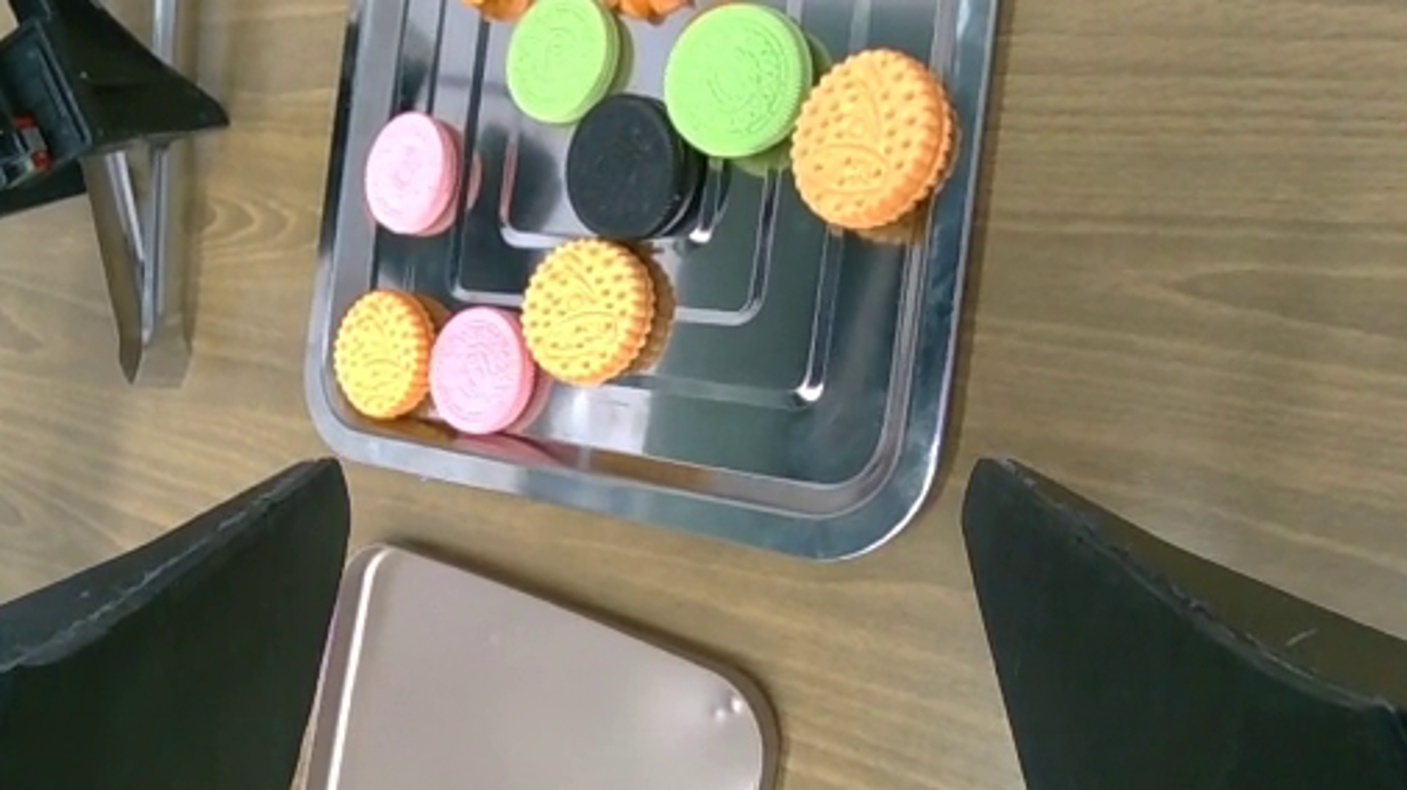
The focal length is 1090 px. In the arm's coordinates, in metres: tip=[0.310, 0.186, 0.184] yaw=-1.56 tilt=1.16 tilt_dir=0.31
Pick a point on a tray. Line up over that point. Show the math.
Tray: at (791, 413)
Going straight down, the gripper lands at: (1006, 563)
Error right in the image ≈ -0.059 m
Error up in the image ≈ 0.045 m
Image right, in the arm's axes = (cos(yaw), sin(yaw)) = (cos(-1.56), sin(-1.56)) = (0.011, -1.000)
Image up, in the arm's axes = (-sin(yaw), cos(yaw)) = (1.000, 0.011)
Move = error right · image right + error up · image up = -0.059 · (0.011, -1.000) + 0.045 · (1.000, 0.011) = (0.044, 0.059) m
Goal = tip + move = (0.310, 0.186) + (0.044, 0.059) = (0.354, 0.245) m
Length of the move = √(0.044² + 0.059²) = 0.074 m
Lined up already (within 0.02 m)? 0.074 ≥ 0.02, so no
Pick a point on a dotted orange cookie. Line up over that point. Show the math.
Dotted orange cookie: at (588, 304)
Going straight down, the gripper lands at: (1006, 563)
Error right in the image ≈ -0.122 m
Error up in the image ≈ 0.084 m
Image right, in the arm's axes = (cos(yaw), sin(yaw)) = (cos(-1.56), sin(-1.56)) = (0.011, -1.000)
Image up, in the arm's axes = (-sin(yaw), cos(yaw)) = (1.000, 0.011)
Move = error right · image right + error up · image up = -0.122 · (0.011, -1.000) + 0.084 · (1.000, 0.011) = (0.083, 0.123) m
Goal = tip + move = (0.310, 0.186) + (0.083, 0.123) = (0.393, 0.309) m
Length of the move = √(0.083² + 0.123²) = 0.148 m
Lined up already (within 0.02 m)? 0.148 ≥ 0.02, so no
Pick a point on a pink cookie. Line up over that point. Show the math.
Pink cookie: at (412, 157)
Going straight down, the gripper lands at: (1006, 563)
Error right in the image ≈ -0.203 m
Error up in the image ≈ 0.154 m
Image right, in the arm's axes = (cos(yaw), sin(yaw)) = (cos(-1.56), sin(-1.56)) = (0.011, -1.000)
Image up, in the arm's axes = (-sin(yaw), cos(yaw)) = (1.000, 0.011)
Move = error right · image right + error up · image up = -0.203 · (0.011, -1.000) + 0.154 · (1.000, 0.011) = (0.152, 0.205) m
Goal = tip + move = (0.310, 0.186) + (0.152, 0.205) = (0.462, 0.391) m
Length of the move = √(0.152² + 0.205²) = 0.255 m
Lined up already (within 0.02 m)? 0.255 ≥ 0.02, so no
